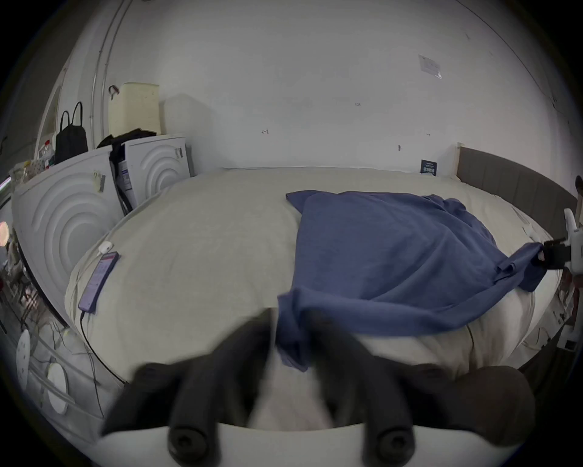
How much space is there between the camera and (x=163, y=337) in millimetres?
149

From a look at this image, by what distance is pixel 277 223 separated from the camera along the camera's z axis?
1.213 ft

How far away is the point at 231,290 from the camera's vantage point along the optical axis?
0.22 metres

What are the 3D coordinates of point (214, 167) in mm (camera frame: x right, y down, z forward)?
(-619, -532, 1224)

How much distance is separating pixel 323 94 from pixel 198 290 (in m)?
1.28

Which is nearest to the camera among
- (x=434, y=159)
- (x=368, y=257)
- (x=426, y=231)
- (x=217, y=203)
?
(x=368, y=257)

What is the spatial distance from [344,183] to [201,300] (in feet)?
2.00

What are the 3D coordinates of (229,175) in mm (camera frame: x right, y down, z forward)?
(-335, -316, 857)

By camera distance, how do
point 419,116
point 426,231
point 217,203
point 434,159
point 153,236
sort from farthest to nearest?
point 434,159 > point 419,116 > point 217,203 > point 153,236 > point 426,231

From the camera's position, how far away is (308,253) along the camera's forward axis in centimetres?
25.7

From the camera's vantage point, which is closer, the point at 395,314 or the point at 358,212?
the point at 395,314

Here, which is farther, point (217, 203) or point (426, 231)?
point (217, 203)

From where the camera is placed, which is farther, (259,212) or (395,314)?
(259,212)

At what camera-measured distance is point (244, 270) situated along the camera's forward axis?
250mm

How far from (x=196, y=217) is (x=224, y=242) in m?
0.17

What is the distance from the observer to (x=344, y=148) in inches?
42.62

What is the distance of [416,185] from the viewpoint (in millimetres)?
652

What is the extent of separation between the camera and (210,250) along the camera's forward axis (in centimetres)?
29.7

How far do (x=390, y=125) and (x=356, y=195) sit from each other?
1044mm

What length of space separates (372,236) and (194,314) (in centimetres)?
29.5

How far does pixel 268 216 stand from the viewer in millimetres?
399

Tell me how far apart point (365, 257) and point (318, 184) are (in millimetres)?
448

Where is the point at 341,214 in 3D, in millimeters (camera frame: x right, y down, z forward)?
(98, -39, 333)
